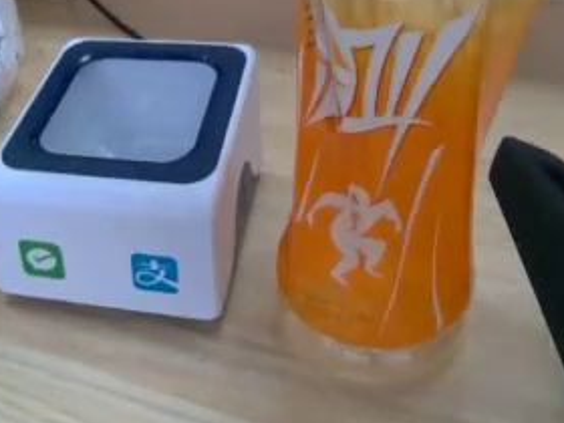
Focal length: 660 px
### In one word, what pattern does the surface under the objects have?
Woodgrain

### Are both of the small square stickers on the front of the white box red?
No, one is green and the other is blue

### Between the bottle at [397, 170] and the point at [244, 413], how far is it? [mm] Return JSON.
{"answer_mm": 104}

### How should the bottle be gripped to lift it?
Around its narrower middle, keeping it upright

